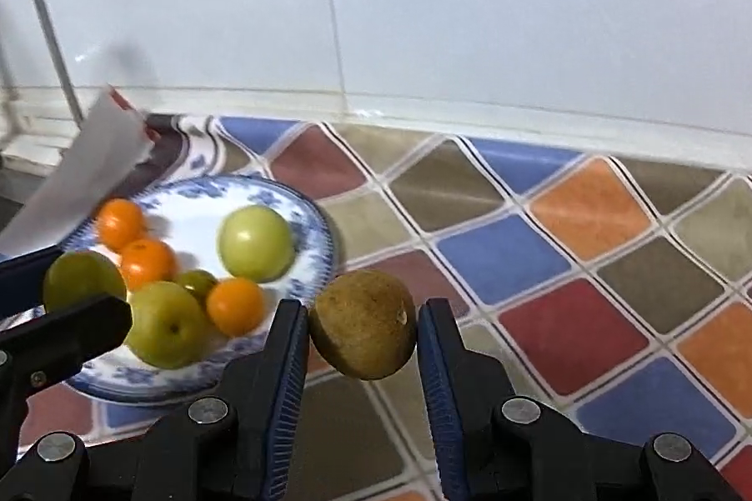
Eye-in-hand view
Operator: Confirm or deny: the big yellow-green fruit at (255,242) is wider than 3 centimeters.
(A) No
(B) Yes
Robot: (B)
Operator: Of the blue-patterned plate and the brown-yellow fruit at (362,322), which lies nearer to the camera?
(A) the brown-yellow fruit
(B) the blue-patterned plate
Robot: (A)
Operator: How much distance separates the camera from the big yellow-green fruit at (255,242)?
(A) 30.6 centimeters
(B) 20.9 centimeters
Robot: (A)
